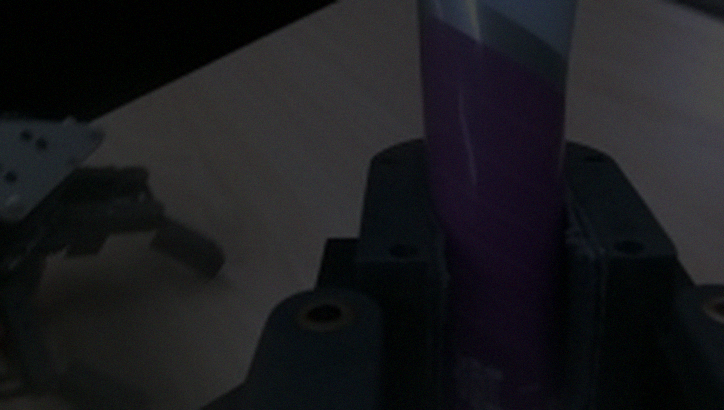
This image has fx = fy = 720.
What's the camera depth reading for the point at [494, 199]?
about 7.9 cm
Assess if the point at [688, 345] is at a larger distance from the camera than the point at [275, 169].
no
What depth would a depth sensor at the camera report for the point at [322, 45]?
about 58.8 cm
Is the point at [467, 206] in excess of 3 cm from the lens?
yes
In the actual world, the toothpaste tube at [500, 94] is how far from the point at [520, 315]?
about 2.5 cm
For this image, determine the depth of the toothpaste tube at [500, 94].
about 7.6 cm
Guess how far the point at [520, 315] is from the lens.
about 8.1 cm
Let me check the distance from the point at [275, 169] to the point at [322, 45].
about 15.5 cm
